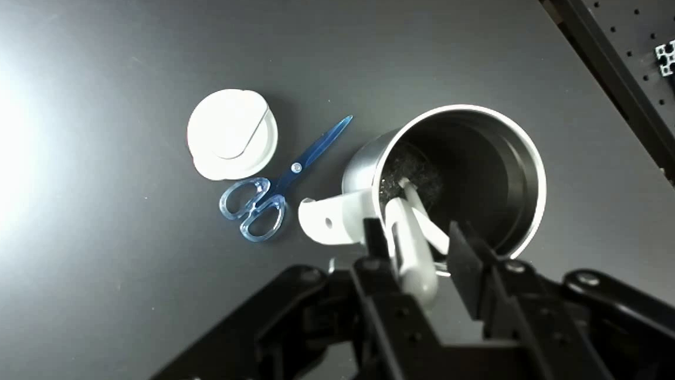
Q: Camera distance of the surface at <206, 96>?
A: 17.2 inches.
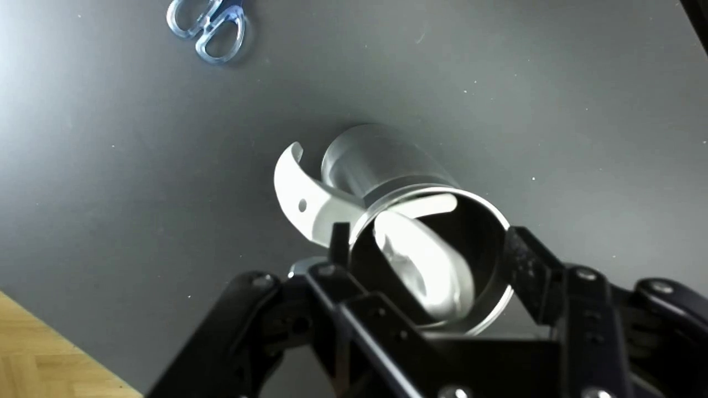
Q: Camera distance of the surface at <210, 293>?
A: 17.1 inches.
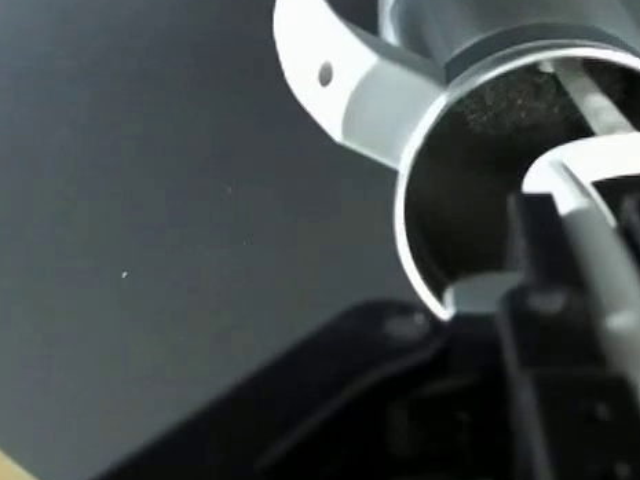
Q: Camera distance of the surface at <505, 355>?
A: 4.7 inches.
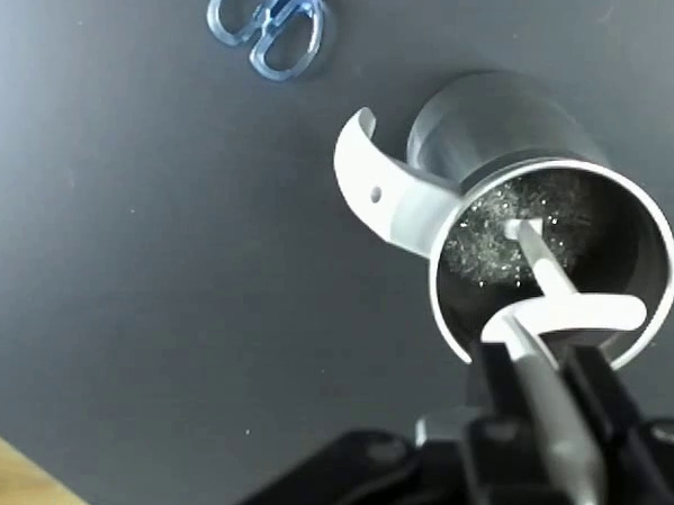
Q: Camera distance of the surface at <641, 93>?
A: 19.2 inches.
